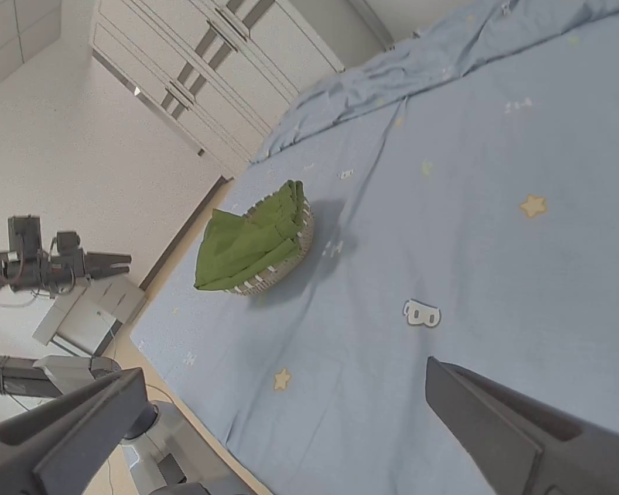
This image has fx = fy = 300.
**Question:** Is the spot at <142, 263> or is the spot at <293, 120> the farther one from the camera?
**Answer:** spot at <142, 263>

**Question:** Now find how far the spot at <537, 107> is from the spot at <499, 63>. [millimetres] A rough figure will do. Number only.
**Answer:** 236

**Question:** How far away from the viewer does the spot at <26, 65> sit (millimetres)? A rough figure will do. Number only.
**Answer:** 2250

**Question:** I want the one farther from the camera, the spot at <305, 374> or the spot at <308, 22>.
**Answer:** spot at <308, 22>

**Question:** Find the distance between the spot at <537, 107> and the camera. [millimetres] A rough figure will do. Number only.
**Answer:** 413

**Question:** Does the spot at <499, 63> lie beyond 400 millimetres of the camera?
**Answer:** yes

